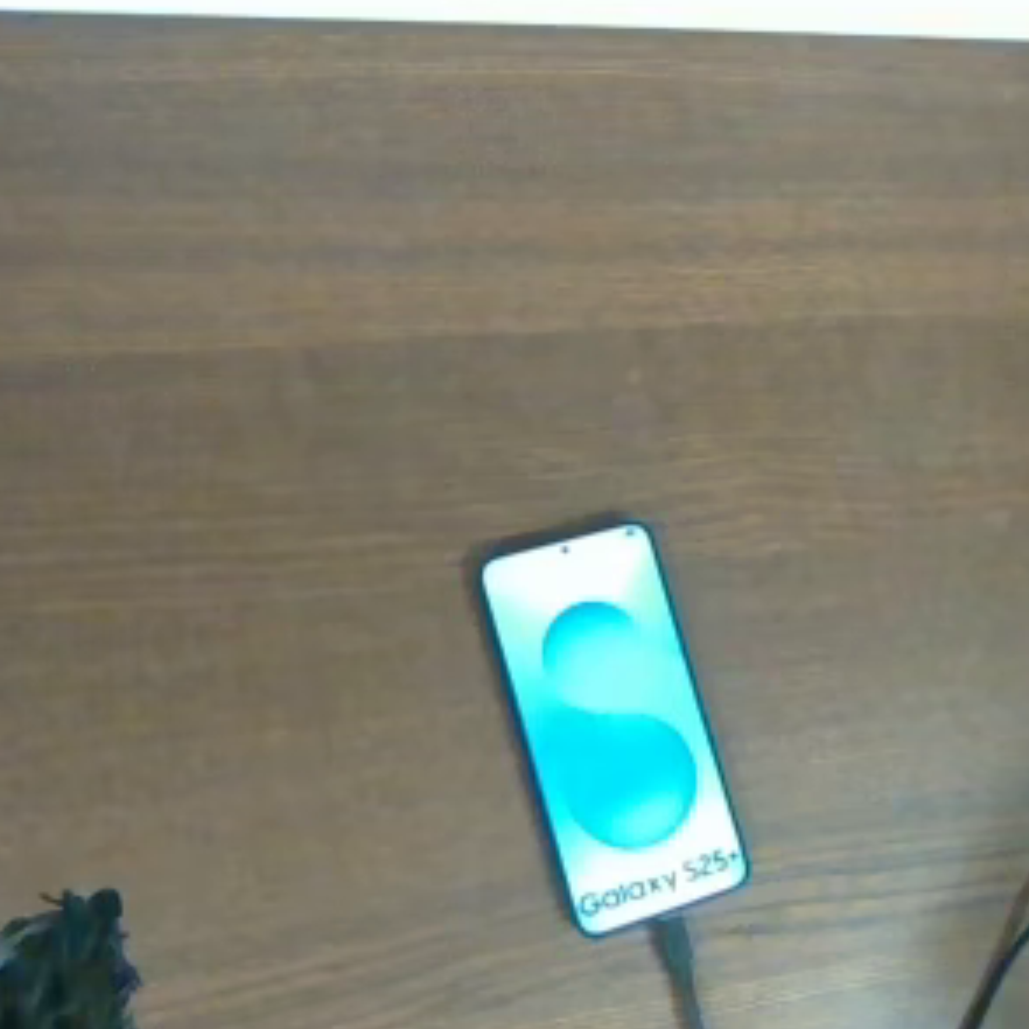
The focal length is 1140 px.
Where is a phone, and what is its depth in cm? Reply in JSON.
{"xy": [624, 771], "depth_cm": 46.2}
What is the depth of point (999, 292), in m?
0.563
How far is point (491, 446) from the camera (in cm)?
48.5
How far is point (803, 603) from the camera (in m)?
0.508
